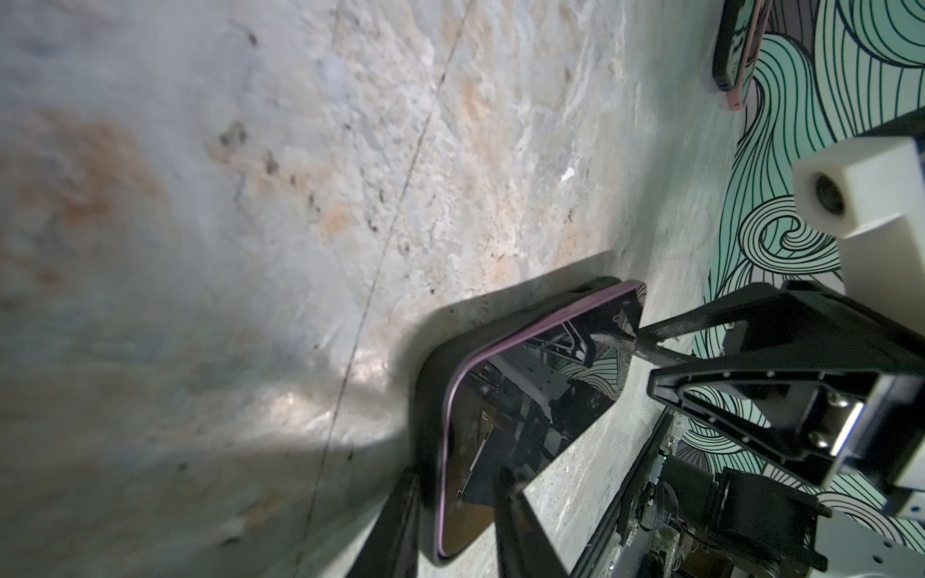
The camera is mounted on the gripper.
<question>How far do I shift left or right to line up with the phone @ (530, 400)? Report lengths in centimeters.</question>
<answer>Probably 2.7cm right.</answer>
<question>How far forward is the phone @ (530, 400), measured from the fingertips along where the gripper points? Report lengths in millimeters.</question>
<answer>About 25mm, forward only.</answer>
